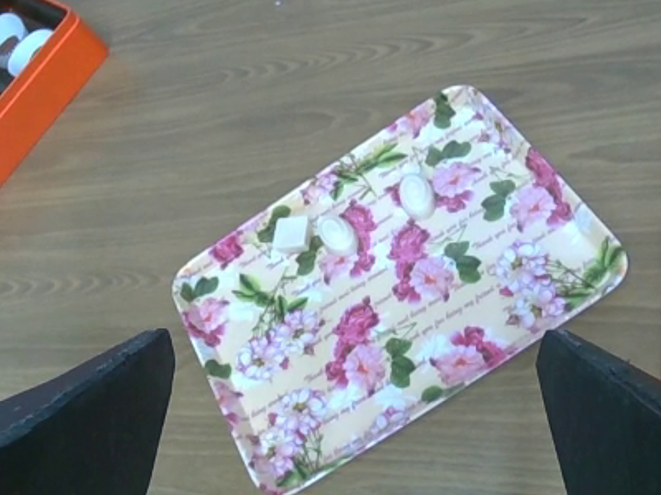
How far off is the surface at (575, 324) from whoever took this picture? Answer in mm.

424 mm

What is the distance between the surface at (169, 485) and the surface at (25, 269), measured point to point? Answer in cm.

27.7 cm

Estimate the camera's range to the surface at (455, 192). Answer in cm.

49.4 cm

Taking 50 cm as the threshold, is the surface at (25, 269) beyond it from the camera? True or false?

true

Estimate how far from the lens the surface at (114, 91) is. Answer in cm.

69.4 cm

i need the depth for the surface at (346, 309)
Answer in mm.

483 mm

